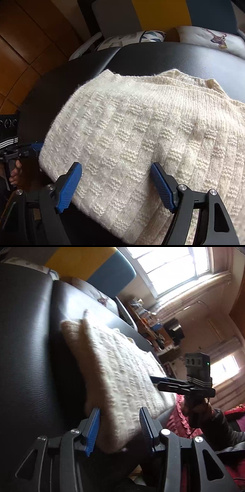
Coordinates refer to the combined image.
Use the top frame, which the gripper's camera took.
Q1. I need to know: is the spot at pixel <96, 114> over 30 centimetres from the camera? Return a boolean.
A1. False

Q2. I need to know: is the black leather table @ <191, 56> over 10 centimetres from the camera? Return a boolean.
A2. True

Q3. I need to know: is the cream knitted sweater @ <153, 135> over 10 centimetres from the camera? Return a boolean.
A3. True

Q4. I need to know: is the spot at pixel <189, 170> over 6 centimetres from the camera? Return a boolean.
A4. True

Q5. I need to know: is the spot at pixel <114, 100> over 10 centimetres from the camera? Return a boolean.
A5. True

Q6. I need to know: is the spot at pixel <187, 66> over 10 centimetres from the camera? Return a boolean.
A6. True

